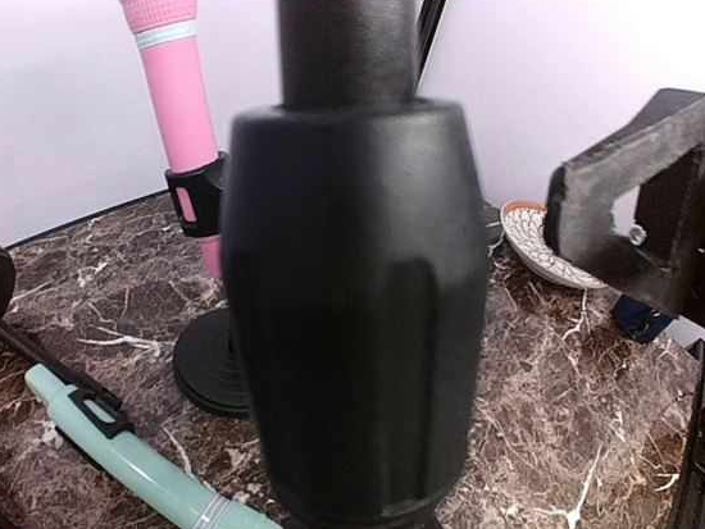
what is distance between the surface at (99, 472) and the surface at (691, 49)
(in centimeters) approx. 86.7 cm
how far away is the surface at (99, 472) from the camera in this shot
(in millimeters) approx. 264 mm
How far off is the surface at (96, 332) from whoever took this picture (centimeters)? approx. 35.6 cm
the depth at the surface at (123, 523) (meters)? approx. 0.242 m
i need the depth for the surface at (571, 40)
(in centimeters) approx. 59.8 cm
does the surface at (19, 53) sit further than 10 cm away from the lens yep
